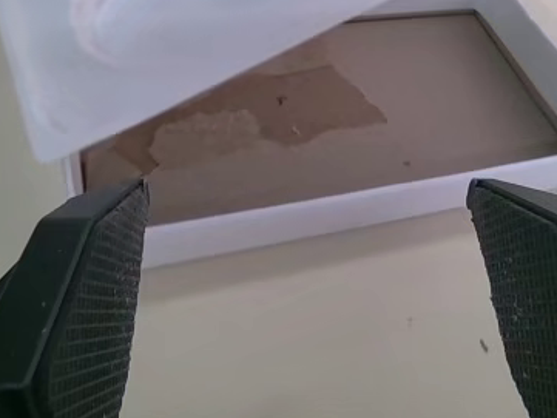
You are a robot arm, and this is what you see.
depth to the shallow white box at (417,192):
189 millimeters
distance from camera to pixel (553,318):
78 millimeters
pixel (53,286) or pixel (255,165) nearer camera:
Pixel (53,286)
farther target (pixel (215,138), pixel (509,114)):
Pixel (509,114)
